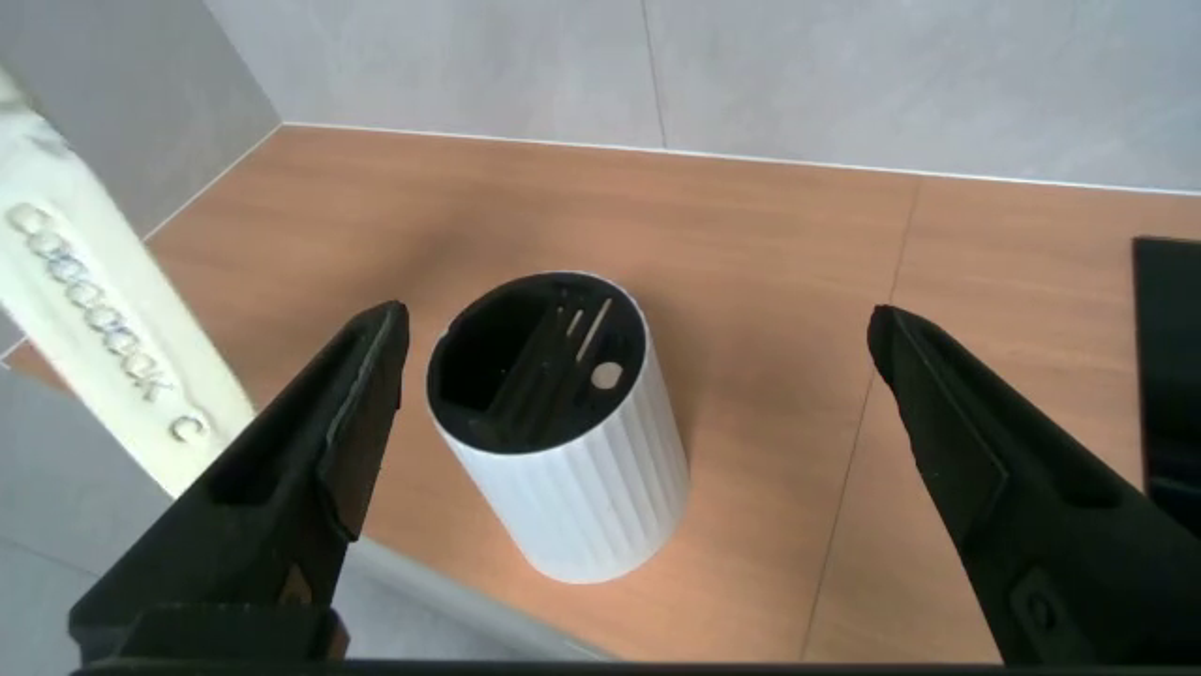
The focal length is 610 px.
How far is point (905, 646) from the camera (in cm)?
41.6
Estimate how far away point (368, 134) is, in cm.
106.3
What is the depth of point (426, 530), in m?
0.560
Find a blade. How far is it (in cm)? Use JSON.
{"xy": [104, 322], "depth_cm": 22.0}
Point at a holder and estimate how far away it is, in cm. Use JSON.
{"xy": [571, 468], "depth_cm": 36.7}
